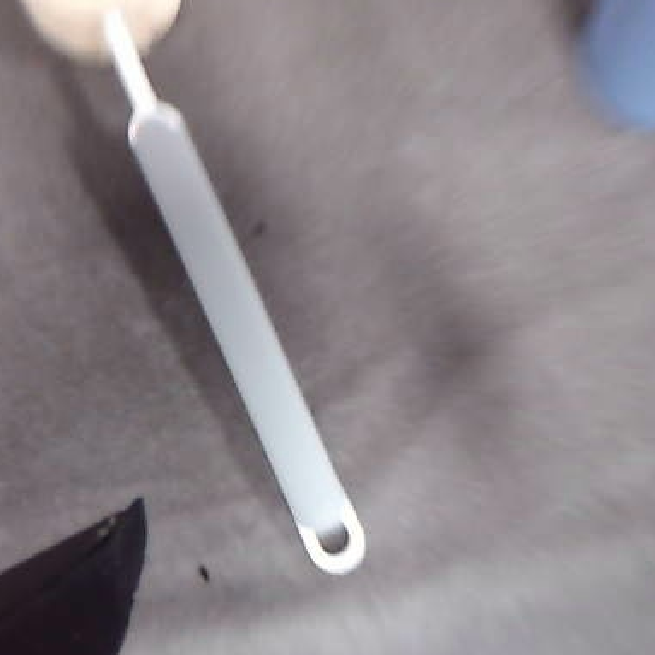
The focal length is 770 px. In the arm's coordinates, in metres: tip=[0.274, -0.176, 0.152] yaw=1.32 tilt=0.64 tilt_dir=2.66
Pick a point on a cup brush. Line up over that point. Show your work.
Cup brush: pixel (238, 325)
Spot straight below the gripper: (348, 555)
Error right in the picture: about -0.039 m
Error up in the picture: about 0.074 m
Picture right, in the arm's axes = (cos(yaw), sin(yaw)) = (cos(1.32), sin(1.32)) = (0.248, 0.969)
Picture up, in the arm's axes = (-sin(yaw), cos(yaw)) = (-0.969, 0.248)
Move = error right * picture right + error up * picture up = -0.039 * (0.248, 0.969) + 0.074 * (-0.969, 0.248) = (-0.081, -0.019) m
Goal = tip + move = (0.274, -0.176) + (-0.081, -0.019) = (0.193, -0.195) m
Distance to move = sqrt((-0.081)^2 + (-0.019)^2) = 0.083 m
Lined up to begin with (within 0.02 m)? 0.083 >= 0.02, so no
